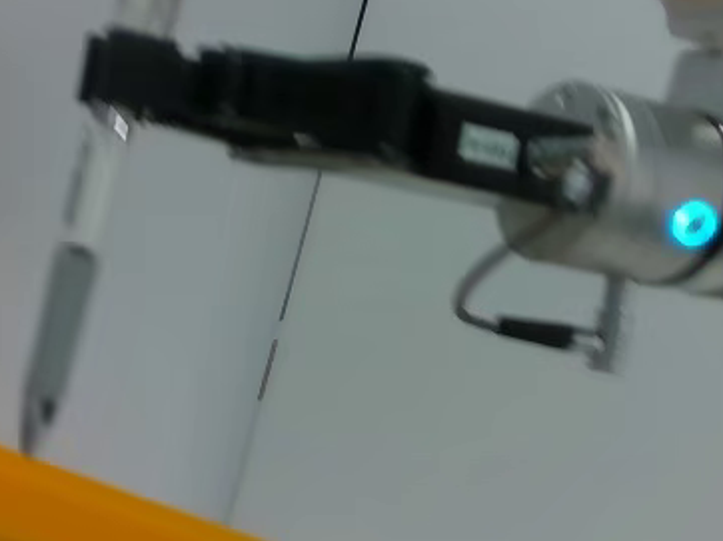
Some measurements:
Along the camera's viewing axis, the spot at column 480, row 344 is 81.3 cm out.
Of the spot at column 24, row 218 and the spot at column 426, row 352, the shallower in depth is the spot at column 24, row 218.
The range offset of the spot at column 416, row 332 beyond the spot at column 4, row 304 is 23.8 cm.
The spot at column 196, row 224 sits 73.7 cm from the camera.
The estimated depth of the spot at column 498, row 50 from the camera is 83.7 cm.
